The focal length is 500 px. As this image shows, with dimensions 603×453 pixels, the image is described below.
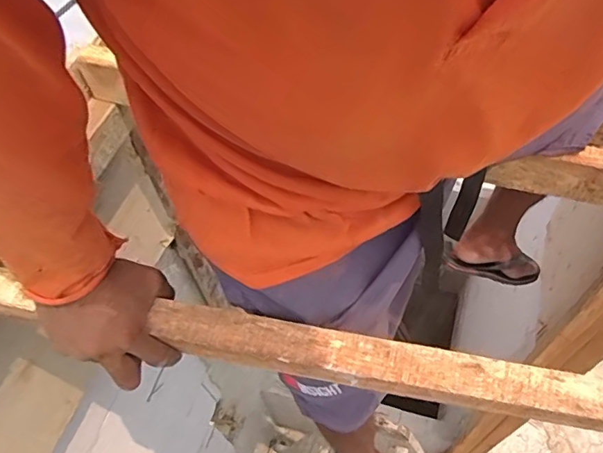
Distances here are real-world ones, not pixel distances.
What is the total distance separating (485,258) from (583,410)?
1.639 feet

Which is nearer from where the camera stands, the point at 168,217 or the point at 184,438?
the point at 168,217

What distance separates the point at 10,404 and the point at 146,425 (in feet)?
1.651

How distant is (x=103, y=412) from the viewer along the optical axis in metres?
0.949

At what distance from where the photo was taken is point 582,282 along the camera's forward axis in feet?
2.664

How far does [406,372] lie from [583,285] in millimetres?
555

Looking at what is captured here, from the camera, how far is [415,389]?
1.431ft

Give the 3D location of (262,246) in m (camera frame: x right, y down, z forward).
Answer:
(-0.028, 0.018, 0.405)

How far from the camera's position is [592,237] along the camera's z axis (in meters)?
0.839

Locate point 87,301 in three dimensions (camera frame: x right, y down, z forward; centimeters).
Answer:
(-17.6, 6.6, 44.5)

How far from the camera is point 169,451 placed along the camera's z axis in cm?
128.6

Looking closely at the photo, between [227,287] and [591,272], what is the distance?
2.116 feet

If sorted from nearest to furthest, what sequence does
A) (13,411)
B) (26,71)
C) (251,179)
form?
(26,71), (251,179), (13,411)

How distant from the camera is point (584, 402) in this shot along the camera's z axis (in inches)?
15.16

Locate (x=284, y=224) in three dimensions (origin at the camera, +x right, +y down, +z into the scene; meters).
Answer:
(-0.011, 0.000, 0.397)

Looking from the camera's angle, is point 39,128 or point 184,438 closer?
point 39,128

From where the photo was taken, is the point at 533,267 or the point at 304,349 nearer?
the point at 304,349

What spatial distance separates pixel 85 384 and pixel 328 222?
63.2 cm

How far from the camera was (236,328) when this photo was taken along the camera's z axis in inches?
17.94

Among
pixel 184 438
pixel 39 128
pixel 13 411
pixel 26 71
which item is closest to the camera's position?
pixel 26 71

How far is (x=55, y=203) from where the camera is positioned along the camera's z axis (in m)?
0.372

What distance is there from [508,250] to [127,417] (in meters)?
0.841

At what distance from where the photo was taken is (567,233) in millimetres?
1004
